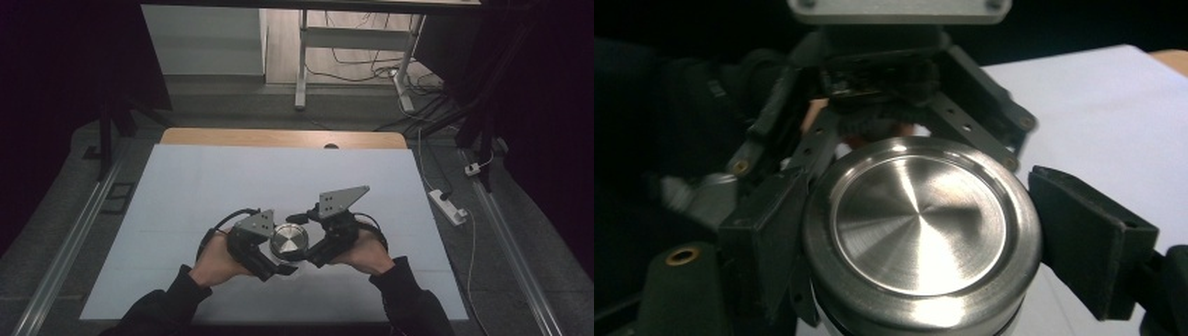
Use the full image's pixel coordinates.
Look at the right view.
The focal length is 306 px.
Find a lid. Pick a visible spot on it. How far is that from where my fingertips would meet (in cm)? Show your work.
Where the fingertips would meet: pixel (914, 185), depth ≈ 11.2 cm
Lid: pixel (919, 224), depth ≈ 8.4 cm
Forward = object depth − fingertip depth = 8.4 − 11.2 = -2.8 cm
Right of the fingertips ≈ -0.1 cm
Down from the fingertips ≈ 0.9 cm
Total distance = √(forward² + right² + down²) = √((-2.8)² + (-0.1)² + 0.9²) = 2.9 cm
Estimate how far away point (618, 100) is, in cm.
26.0
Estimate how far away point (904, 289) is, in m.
0.073
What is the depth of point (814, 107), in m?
0.146
